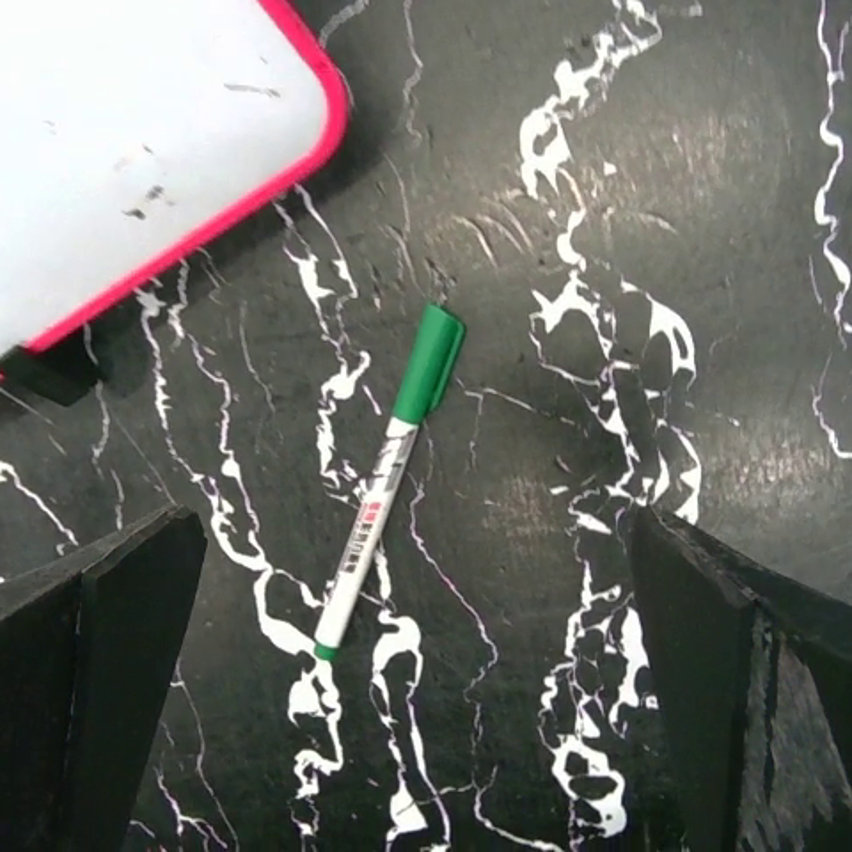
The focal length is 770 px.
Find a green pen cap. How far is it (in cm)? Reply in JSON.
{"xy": [437, 341], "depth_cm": 26.1}
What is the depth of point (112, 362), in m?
0.297
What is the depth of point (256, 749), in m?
0.317
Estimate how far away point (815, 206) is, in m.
0.240
